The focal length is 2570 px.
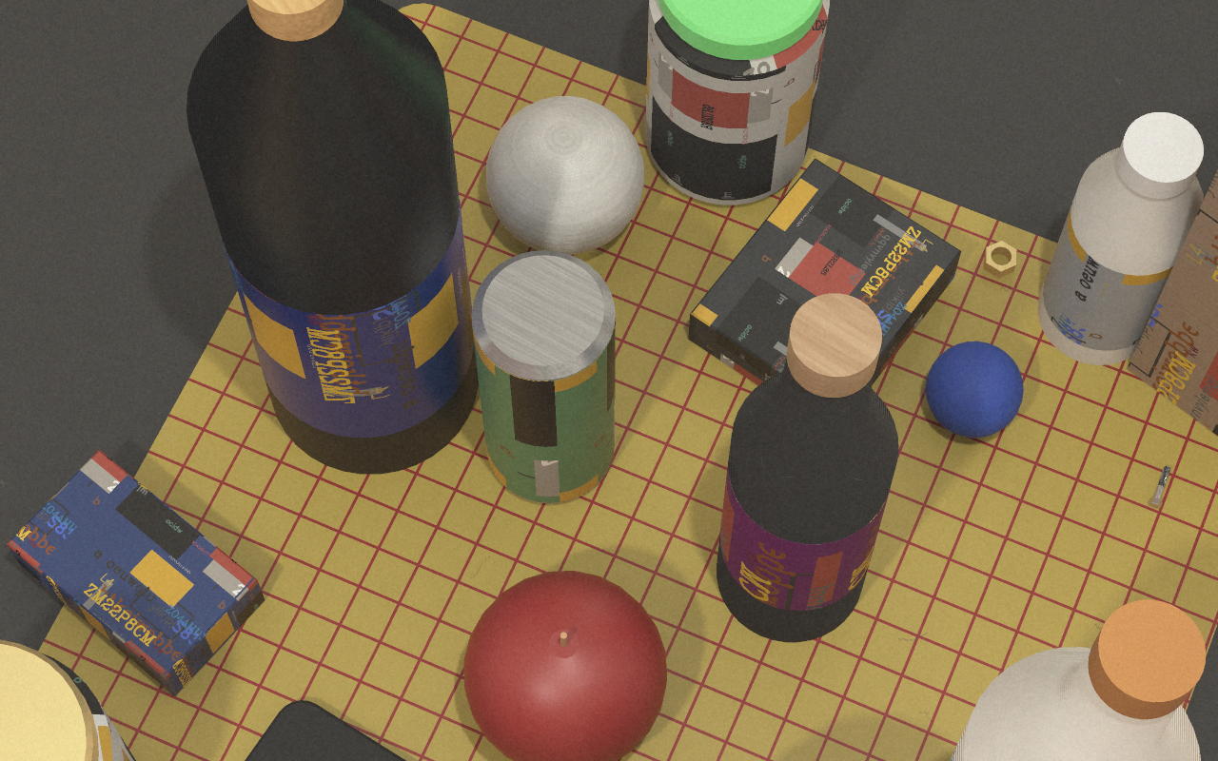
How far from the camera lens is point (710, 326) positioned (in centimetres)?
106.2

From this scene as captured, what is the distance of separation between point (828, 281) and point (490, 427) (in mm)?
161

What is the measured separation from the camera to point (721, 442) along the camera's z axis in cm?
107.0

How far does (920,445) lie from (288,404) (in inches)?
10.29

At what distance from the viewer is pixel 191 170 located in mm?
1124

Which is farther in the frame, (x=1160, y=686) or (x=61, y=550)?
(x=61, y=550)

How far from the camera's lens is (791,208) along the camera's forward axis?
1.083 m

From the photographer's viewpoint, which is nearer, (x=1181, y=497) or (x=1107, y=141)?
(x=1181, y=497)

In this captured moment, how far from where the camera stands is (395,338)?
0.951 m

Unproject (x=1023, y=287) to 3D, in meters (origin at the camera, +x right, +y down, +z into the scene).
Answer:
(0.177, -0.040, 1.099)

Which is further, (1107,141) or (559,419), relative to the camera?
(1107,141)

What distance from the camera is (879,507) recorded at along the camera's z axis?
0.930 m

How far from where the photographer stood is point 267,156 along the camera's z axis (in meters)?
0.839

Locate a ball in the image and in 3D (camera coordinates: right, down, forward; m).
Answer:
(974, 389), at (0.148, 0.004, 1.038)

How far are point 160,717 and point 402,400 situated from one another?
161 millimetres

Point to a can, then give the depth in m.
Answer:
[546, 374], 0.938 m

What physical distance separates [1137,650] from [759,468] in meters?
0.211

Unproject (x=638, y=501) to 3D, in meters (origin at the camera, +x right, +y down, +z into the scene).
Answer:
(0.012, 0.050, 1.059)

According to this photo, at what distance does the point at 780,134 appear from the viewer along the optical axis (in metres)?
1.062
